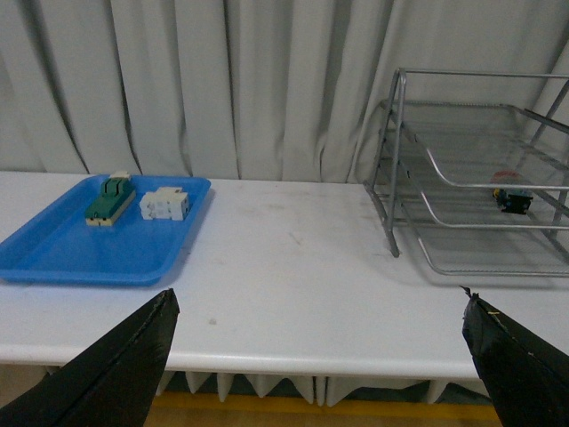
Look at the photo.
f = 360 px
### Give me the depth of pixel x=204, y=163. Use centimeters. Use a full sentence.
The distance from the camera to pixel x=204, y=163 is 78.0 centimeters.

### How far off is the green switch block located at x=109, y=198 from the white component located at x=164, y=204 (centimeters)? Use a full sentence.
Between the white component located at x=164, y=204 and the green switch block located at x=109, y=198, the distance is 10.7 centimeters.

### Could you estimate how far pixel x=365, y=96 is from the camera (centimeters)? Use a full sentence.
Looking through the camera, pixel x=365, y=96 is about 68.4 centimeters away.

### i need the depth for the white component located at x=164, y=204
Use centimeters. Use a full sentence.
In camera coordinates, the white component located at x=164, y=204 has a depth of 62.8 centimeters.

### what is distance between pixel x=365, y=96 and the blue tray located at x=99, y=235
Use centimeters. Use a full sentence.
The actual distance between pixel x=365, y=96 and the blue tray located at x=99, y=235 is close to 54.6 centimeters.

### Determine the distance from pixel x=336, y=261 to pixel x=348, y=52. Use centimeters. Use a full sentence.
The actual distance between pixel x=336, y=261 and pixel x=348, y=52 is close to 37.6 centimeters.

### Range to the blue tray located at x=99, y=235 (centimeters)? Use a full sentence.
The blue tray located at x=99, y=235 sits 59.5 centimeters from the camera.

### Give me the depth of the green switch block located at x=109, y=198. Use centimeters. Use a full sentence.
The camera is separated from the green switch block located at x=109, y=198 by 64.2 centimeters.

